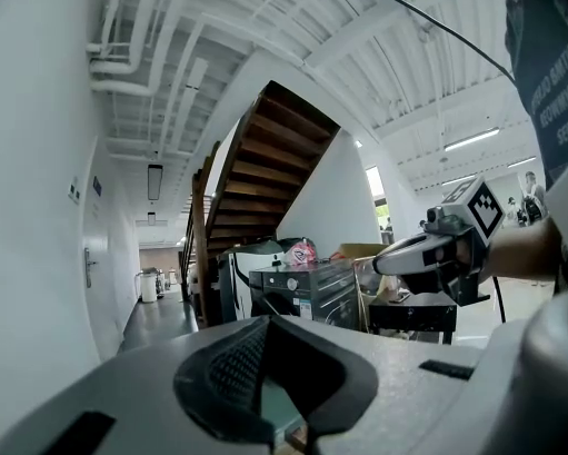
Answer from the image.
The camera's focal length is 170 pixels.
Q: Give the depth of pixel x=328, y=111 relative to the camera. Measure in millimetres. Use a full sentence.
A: Pixel x=328, y=111 is at a depth of 1648 millimetres.
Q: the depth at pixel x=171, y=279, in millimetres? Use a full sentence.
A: The depth of pixel x=171, y=279 is 5048 millimetres.
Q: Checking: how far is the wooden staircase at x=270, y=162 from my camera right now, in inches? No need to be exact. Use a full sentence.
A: The distance between the lens and the wooden staircase at x=270, y=162 is 83 inches.
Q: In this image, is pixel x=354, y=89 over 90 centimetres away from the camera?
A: Yes
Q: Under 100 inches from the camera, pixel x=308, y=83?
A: Yes
